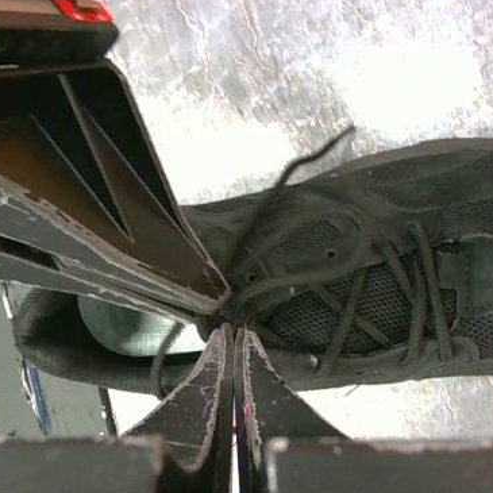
Going 8 centimetres along the direction the fingers point: short of the shoe near x=463, y=255 still? Nope
Sideways adjustment for the shoe near x=463, y=255 (cm)? Tell me briefly. Should be 8.0 centimetres right.
